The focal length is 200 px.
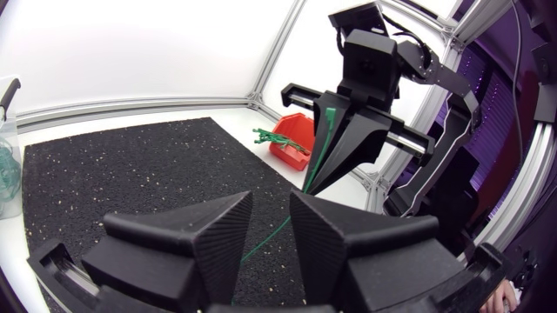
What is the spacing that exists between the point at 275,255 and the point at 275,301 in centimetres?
9.0

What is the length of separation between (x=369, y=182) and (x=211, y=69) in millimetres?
778

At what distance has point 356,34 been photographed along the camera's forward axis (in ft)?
0.45

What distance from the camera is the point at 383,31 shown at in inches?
6.45

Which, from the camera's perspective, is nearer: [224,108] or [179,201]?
[179,201]

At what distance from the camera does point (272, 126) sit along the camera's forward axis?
34.96 inches

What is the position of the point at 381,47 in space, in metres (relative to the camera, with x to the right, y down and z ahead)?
(0.087, -0.074, 0.124)

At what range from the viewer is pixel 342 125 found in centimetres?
16.0

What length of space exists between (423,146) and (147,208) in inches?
14.87

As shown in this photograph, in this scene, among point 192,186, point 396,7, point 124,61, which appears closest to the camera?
point 192,186

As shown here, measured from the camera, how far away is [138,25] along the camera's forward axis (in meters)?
0.38

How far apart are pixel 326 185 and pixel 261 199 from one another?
0.994 feet

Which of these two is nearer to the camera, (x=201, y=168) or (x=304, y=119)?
(x=201, y=168)

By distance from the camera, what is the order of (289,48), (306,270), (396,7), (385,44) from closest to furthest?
1. (306,270)
2. (385,44)
3. (396,7)
4. (289,48)

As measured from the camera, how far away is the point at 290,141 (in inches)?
24.76

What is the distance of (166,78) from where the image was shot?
1.860 feet

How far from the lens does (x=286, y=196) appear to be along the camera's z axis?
471mm

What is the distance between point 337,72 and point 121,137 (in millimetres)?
816

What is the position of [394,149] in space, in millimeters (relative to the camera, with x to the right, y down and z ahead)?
(505, 33, 689)

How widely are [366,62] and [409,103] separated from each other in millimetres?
706

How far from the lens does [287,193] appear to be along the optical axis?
1.585ft

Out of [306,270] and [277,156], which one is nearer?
[306,270]

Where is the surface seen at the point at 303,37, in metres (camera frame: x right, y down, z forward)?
(0.155, -0.490, 0.829)
